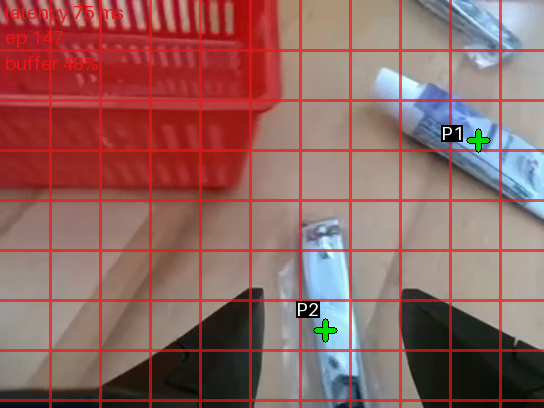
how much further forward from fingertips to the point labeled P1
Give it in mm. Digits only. 85
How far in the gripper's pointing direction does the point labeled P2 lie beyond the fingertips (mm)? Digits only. 25
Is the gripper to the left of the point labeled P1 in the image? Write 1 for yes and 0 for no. 1
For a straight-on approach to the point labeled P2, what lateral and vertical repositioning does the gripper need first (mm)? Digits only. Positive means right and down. (-1, 21)
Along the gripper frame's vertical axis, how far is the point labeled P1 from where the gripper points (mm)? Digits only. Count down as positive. -33
